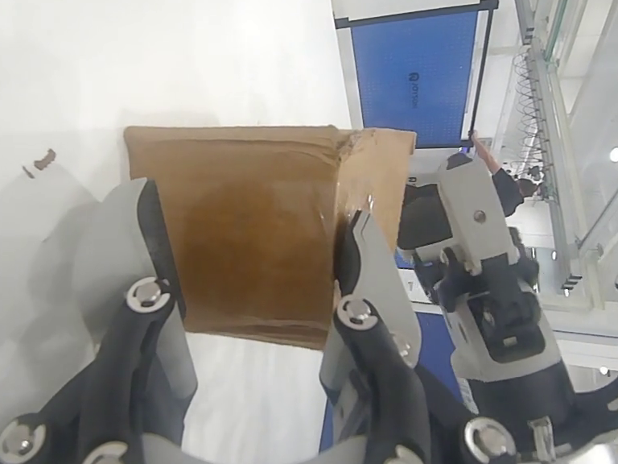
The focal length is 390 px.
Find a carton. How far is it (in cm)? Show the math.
Position in the image: (240, 247)
Opposite edges: (269, 126), (269, 342)
Apparent size = 342 − 126 = 216 px
True size ≈ 7.1 cm
Depth = focal length × true size / apparent size = 390 × 7.1 / 216 = 12.8 cm
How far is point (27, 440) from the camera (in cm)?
6.7
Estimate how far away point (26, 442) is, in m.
0.067
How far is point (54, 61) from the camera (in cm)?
11.3
